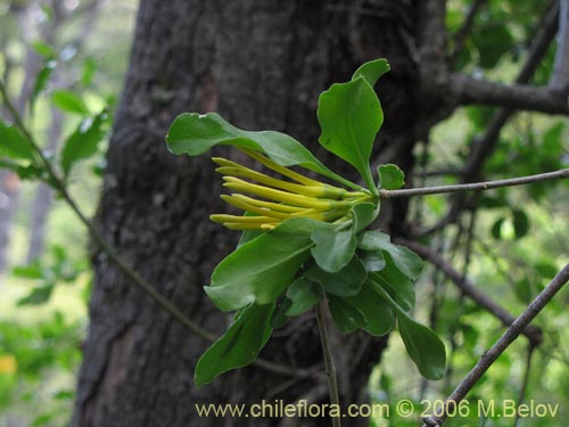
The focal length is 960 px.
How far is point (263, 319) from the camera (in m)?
0.334
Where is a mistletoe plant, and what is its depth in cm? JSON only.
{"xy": [307, 232], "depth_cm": 31.4}
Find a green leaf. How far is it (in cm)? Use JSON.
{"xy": [225, 133], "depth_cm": 32.1}
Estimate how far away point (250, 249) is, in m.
0.313
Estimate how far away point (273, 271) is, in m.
0.314
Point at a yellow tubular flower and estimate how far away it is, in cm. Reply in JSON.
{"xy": [280, 196], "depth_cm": 31.8}
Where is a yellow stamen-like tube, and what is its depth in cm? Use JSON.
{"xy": [282, 195], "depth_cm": 31.8}
